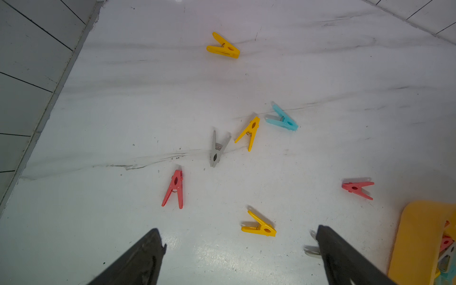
Relative to where the hand is now, is the grey clothespin at pixel (217, 147) left or right? Reply in plain English.
=> For alignment with the grey clothespin at pixel (217, 147), the direction of travel is left.
is the gripper right of the yellow clothespin at pixel (227, 50)
=> Yes
in the cam frame, jaws up or down toward the yellow clothespin at pixel (227, 50)
Reply in plain English.
=> In the camera picture, the vertical way to aim at the yellow clothespin at pixel (227, 50) is up.
